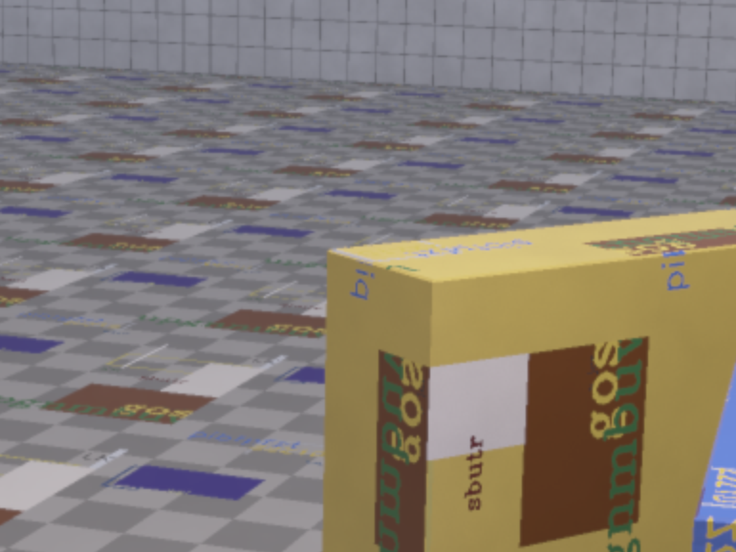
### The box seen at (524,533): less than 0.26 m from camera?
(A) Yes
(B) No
(B)

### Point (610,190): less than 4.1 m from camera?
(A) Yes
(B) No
(A)

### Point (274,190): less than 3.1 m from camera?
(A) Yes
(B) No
(A)

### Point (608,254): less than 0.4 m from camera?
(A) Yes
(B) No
(B)

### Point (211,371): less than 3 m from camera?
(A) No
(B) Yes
(B)

